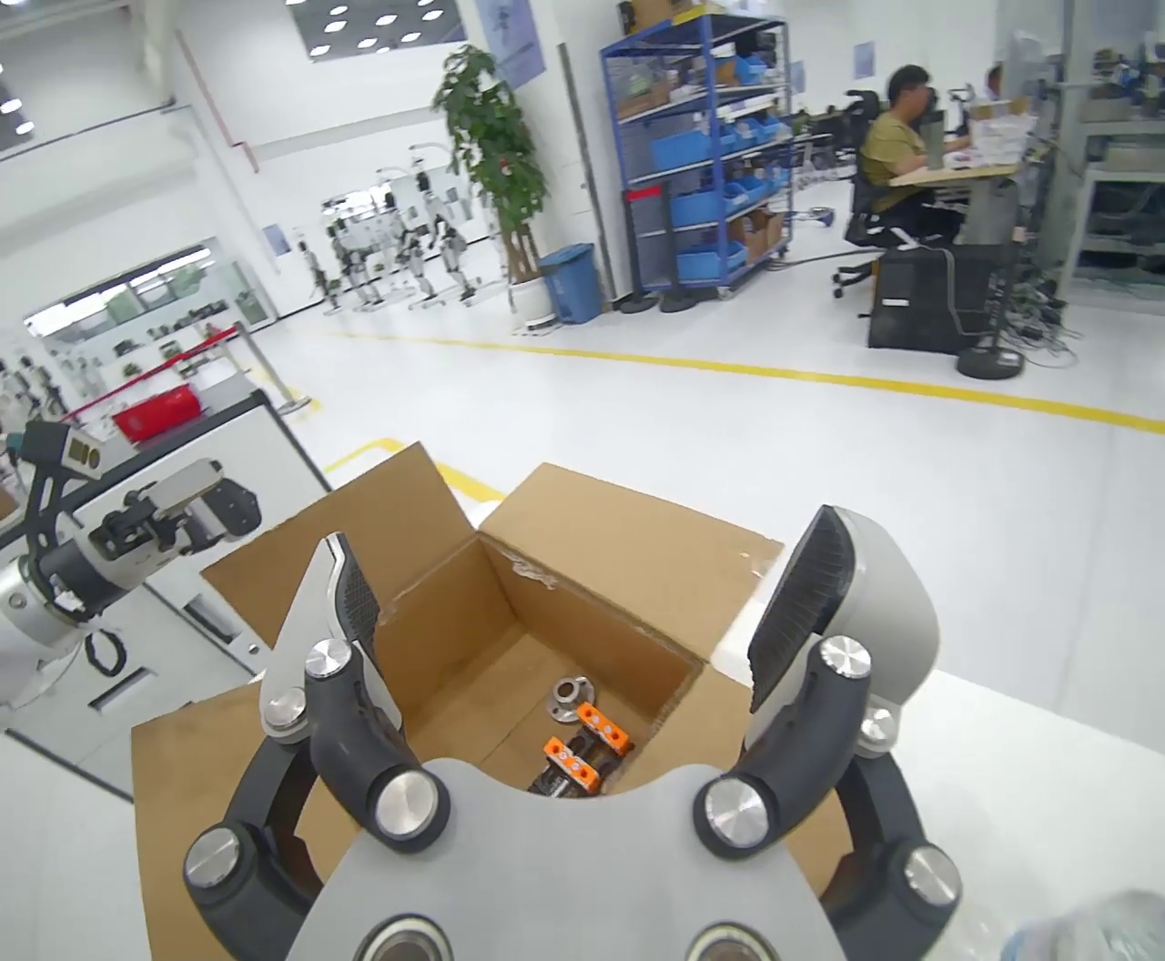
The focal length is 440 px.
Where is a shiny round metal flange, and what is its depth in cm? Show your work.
Pixel: (568, 695)
Edges: (553, 716), (587, 678)
Size in pixels = √((587 − 553)² + (716 − 678)²) = 51 px
Physical size ≈ 5.2 cm
Depth = focal length × physical size ÷ size in pixels = 440 × 5.2 ÷ 51 = 44.9 cm
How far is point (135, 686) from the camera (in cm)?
73.3
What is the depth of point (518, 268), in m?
3.552
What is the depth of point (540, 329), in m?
3.689
